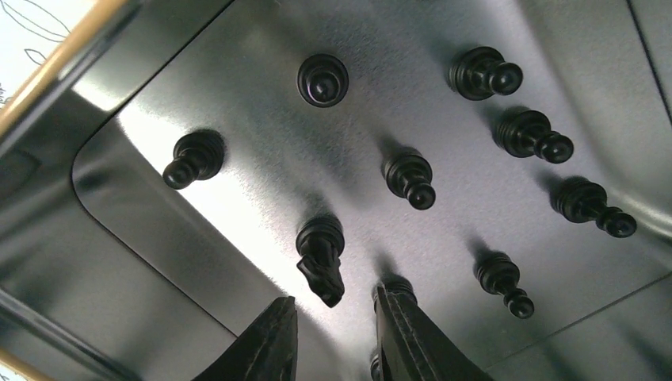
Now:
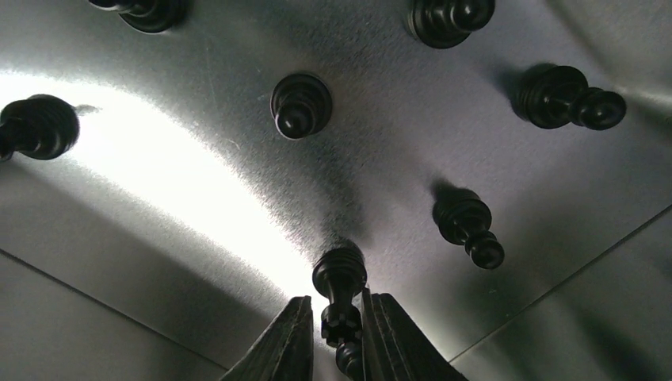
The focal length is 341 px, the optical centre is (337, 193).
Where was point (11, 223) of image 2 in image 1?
[140, 220]
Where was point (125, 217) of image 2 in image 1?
[236, 231]
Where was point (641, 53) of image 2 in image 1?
[643, 182]
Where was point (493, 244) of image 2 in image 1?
[526, 300]
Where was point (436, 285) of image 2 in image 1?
[462, 321]
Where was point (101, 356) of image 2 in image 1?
[169, 341]
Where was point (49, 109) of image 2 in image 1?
[213, 142]
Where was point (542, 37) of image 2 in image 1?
[582, 159]
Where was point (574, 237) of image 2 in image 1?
[571, 300]
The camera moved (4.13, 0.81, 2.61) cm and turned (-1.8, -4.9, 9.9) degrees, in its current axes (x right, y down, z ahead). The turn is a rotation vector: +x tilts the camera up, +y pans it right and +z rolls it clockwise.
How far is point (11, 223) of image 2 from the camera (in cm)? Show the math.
In image 1: (140, 220)
Lens distortion: small
Without the rotation = (140, 220) rotated by (1.8, 4.9, -9.9) degrees = (184, 238)
Shift in x = 184 - 11 = 173 px
Pixels from centre = 184 - 337 = -153 px
Depth = (focal length · move right - pixels from centre · move ahead) / shift = (341 · 4.13 - (-153) · 2.61) / 173 = (1408.33 - (-399.33)) / 173 = 1807.66 / 173 = 10.4 cm
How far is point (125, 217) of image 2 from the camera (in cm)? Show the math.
In image 1: (236, 231)
Lens distortion: small
Without the rotation = (236, 231) rotated by (1.8, 4.9, -9.9) degrees = (274, 233)
Shift in x = 274 - 125 = 149 px
Pixels from centre = 274 - 337 = -63 px
Depth = (focal length · move right - pixels from centre · move ahead) / shift = (341 · 4.13 - (-63) · 2.61) / 149 = (1408.33 - (-164.43)) / 149 = 1572.76 / 149 = 10.6 cm
